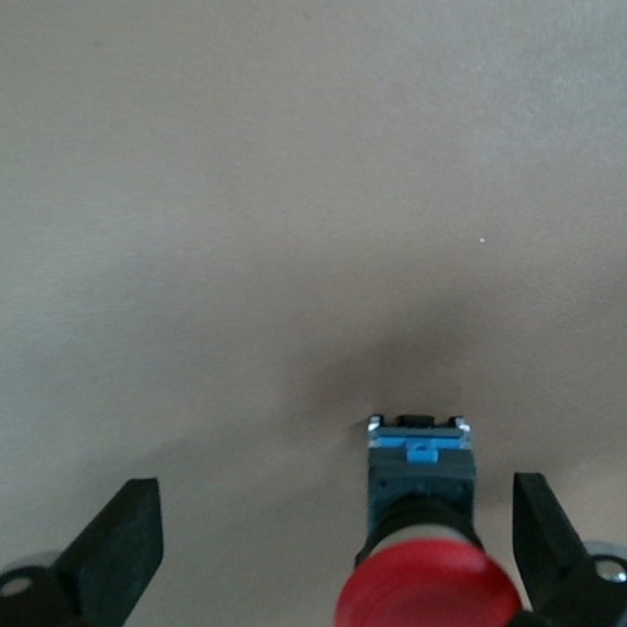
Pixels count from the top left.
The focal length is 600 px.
* **fingertips to the red button (cm):** 5.1
